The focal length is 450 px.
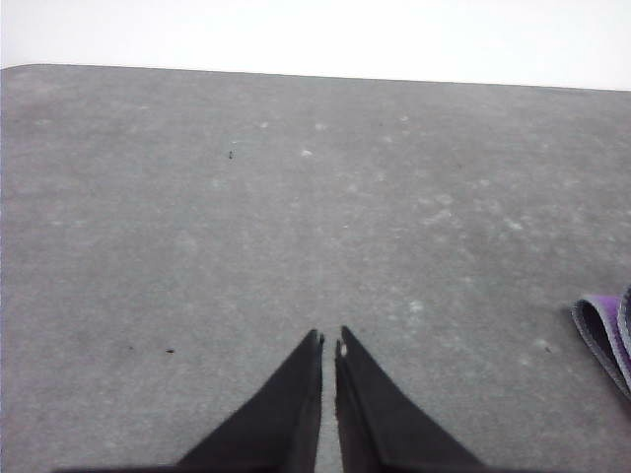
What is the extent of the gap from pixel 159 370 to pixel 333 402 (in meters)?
0.095

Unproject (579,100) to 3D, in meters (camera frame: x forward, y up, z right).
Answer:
(0.689, 0.208, 0.384)

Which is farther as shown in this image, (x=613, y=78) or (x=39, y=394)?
(x=613, y=78)

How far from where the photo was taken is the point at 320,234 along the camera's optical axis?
35.6cm

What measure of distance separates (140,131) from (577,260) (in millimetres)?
441

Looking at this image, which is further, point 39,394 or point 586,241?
point 586,241

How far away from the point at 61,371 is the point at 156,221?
14.4cm

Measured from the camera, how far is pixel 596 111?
0.647 meters

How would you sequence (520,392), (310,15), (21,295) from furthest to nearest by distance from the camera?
(310,15), (21,295), (520,392)

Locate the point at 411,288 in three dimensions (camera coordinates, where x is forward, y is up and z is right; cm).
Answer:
(31.0, -3.6, 5.8)

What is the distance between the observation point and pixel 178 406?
8.88 inches

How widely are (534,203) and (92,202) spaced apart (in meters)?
0.389

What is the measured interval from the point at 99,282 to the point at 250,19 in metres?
0.493

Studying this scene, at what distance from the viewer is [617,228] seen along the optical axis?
0.392m

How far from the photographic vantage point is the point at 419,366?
0.256 meters

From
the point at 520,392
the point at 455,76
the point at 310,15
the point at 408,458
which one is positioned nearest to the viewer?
the point at 408,458

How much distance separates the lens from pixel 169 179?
0.409 meters

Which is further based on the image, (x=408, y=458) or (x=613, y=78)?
(x=613, y=78)

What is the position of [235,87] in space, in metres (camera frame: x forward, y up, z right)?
(0.634, 0.210, -0.131)

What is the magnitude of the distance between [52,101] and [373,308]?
0.491 metres

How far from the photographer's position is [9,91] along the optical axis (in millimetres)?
564

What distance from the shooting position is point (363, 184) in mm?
427

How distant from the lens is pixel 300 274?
12.37 inches
